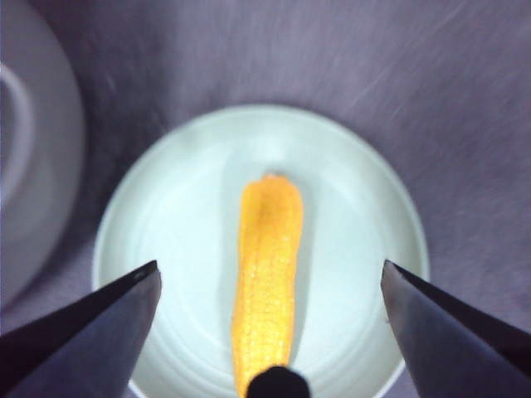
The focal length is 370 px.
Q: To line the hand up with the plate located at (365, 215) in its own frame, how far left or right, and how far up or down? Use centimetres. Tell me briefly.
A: The gripper should go 6.1 cm right and 2.7 cm down.
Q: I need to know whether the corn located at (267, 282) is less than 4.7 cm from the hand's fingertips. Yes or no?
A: no
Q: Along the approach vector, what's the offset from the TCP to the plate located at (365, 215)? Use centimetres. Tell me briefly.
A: Looks like 10.8 cm.
